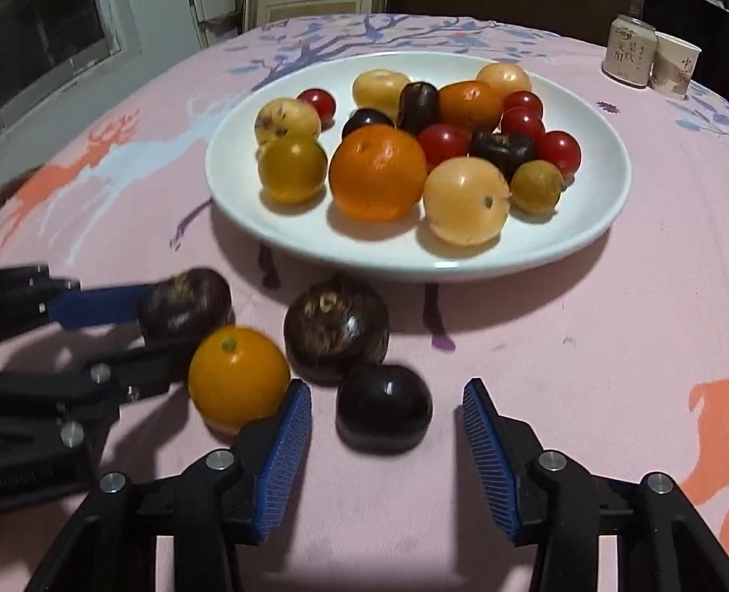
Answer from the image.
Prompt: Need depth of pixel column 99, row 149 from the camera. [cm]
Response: 30.1 cm.

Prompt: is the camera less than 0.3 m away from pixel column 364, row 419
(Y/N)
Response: Y.

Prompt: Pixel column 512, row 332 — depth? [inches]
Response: 6.0 in.

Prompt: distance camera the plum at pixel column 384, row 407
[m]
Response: 0.115 m.

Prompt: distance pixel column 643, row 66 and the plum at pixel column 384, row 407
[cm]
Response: 51.3 cm.

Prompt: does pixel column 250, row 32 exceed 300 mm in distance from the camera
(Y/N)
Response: Y.

